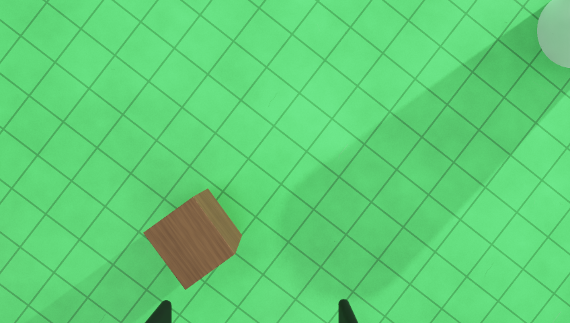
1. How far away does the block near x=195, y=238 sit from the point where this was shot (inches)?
10.6
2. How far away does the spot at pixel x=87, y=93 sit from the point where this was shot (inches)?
12.8
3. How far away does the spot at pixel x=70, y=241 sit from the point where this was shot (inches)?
12.9
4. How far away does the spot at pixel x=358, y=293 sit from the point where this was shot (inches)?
13.1
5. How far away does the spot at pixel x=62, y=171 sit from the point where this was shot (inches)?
12.8
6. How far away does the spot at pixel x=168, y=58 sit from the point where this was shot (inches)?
12.8
